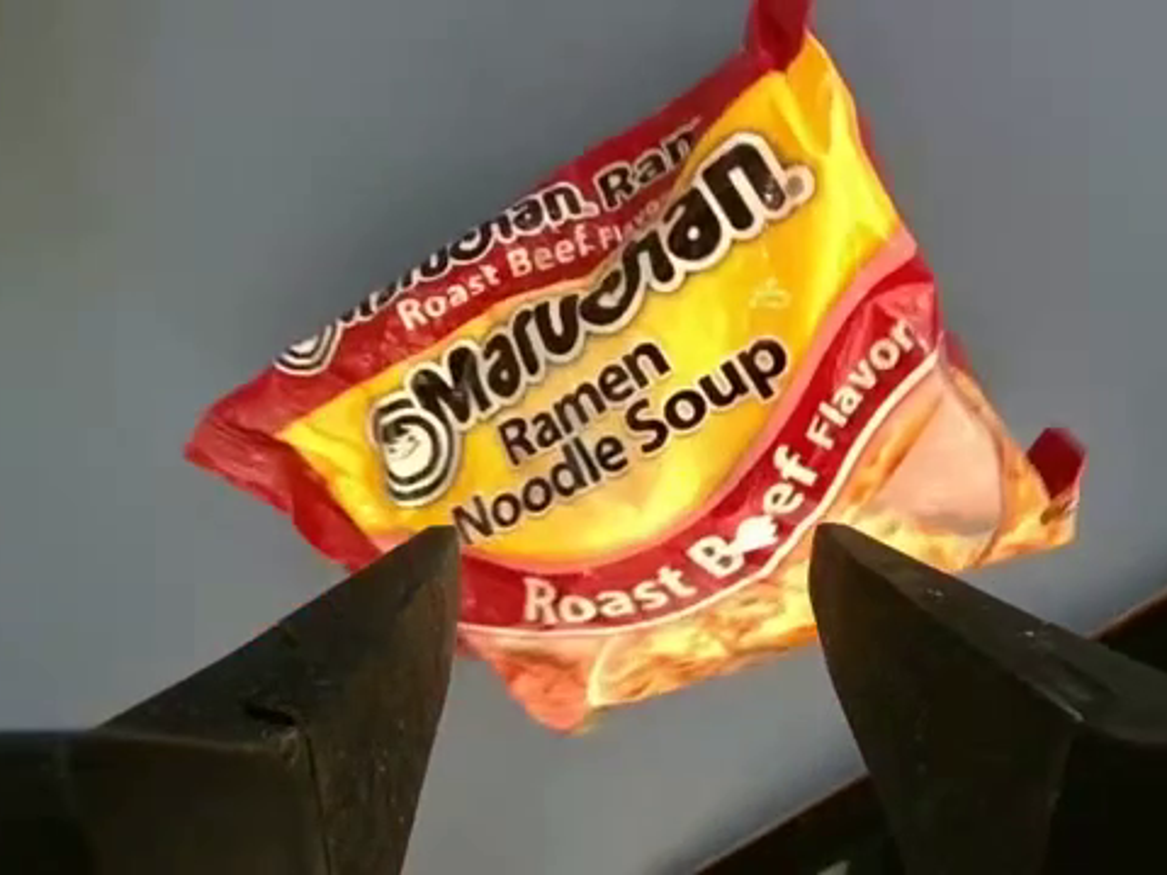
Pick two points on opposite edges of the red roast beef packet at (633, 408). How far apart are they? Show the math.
True size ≈ 9.6 cm
Edges: (492, 219), (807, 639)
Size in pixels = sqrt((807 - 492)^2 + (639 - 219)^2) = 525 px
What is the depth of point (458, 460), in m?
0.15
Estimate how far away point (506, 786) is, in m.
0.24
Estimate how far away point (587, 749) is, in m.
0.23
